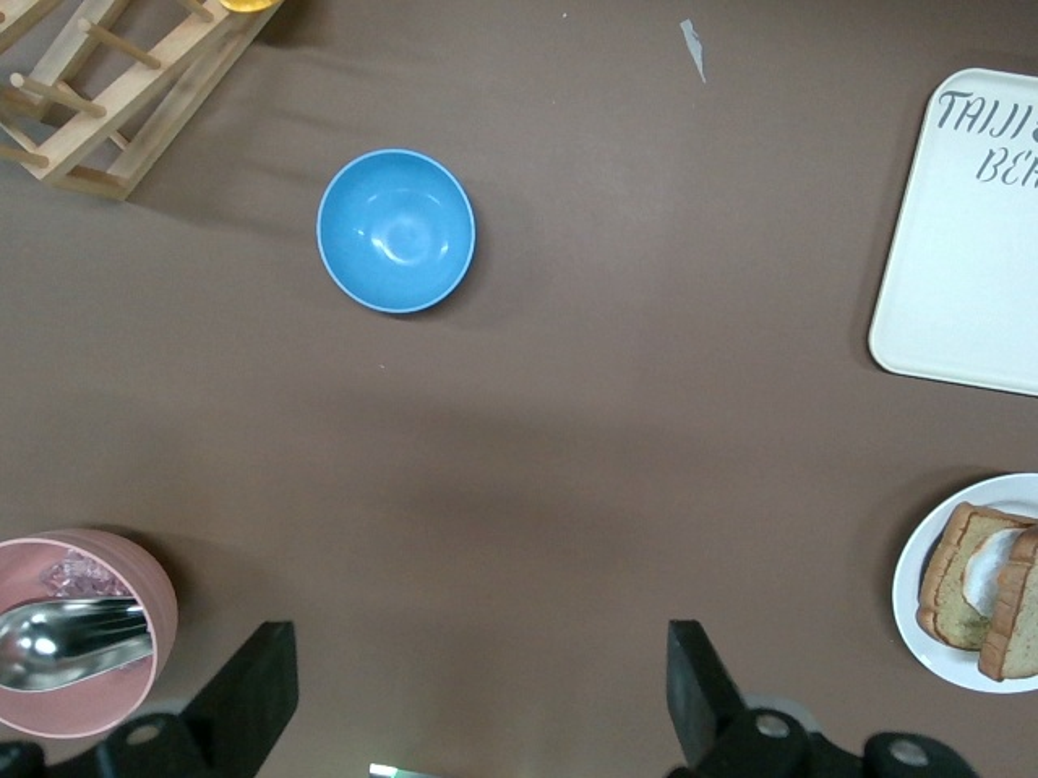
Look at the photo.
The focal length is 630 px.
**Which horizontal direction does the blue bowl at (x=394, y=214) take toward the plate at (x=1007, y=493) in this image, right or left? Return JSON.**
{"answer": "right"}

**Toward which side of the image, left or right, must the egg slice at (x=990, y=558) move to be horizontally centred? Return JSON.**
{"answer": "left"}

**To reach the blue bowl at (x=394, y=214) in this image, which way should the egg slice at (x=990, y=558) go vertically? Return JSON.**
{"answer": "up"}

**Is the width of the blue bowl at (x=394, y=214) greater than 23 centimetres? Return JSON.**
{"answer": false}

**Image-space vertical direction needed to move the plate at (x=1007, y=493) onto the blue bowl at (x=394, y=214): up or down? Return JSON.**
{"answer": "up"}

